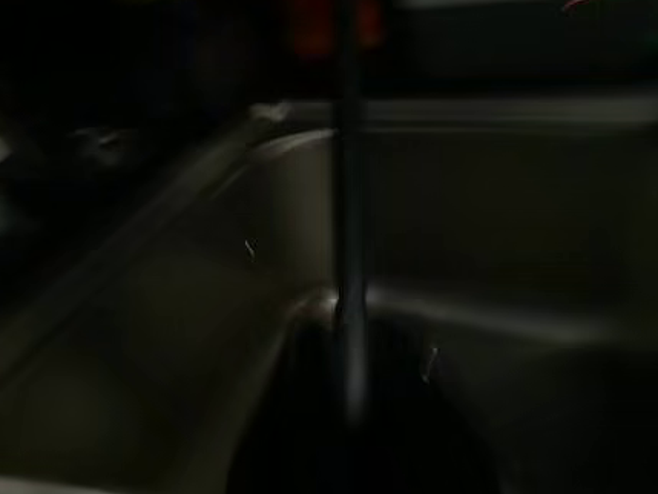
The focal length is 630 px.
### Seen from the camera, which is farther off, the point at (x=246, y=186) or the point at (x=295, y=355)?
point at (x=246, y=186)

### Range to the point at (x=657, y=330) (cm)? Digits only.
48.3

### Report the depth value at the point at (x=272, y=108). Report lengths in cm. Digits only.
54.6

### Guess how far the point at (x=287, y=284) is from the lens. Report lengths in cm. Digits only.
57.6

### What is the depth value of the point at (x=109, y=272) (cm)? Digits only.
40.3

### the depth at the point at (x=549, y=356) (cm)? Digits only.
51.0

